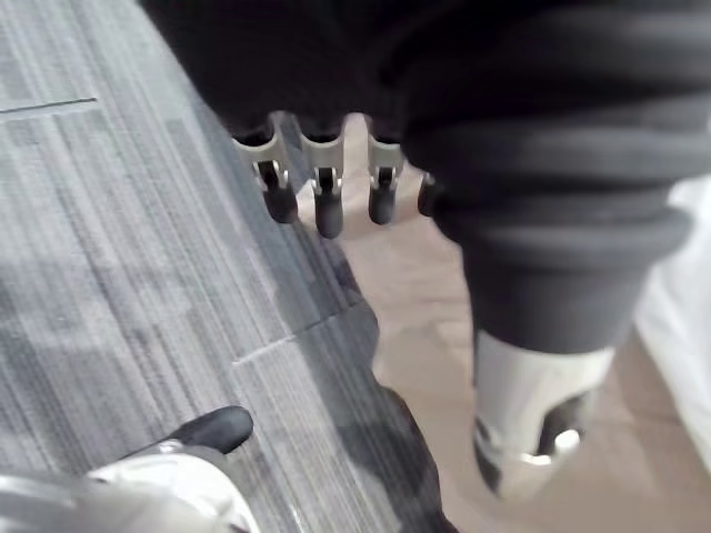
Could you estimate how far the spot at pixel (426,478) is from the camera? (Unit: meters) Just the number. 0.720
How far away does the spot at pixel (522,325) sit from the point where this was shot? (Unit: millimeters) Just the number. 63
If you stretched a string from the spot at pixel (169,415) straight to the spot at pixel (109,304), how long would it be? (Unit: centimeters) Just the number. 19.0
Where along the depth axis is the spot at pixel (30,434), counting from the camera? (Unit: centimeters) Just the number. 43.4
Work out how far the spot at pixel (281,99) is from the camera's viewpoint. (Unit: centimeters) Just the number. 7.1
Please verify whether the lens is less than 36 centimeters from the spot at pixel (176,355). no
